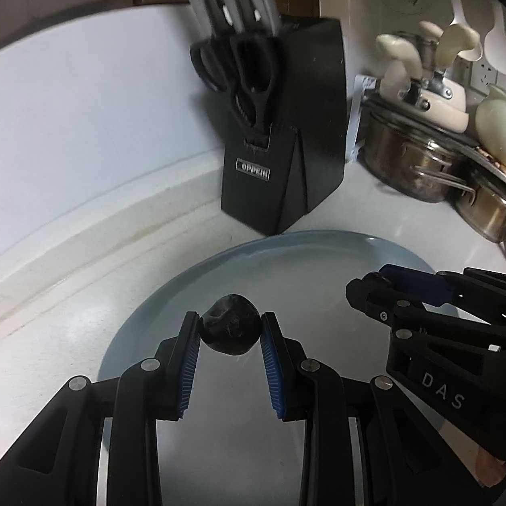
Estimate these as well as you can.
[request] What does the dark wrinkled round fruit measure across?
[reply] 2.9cm
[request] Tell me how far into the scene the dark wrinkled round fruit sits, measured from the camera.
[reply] 10.6cm
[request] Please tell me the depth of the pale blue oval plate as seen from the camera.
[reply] 22.5cm
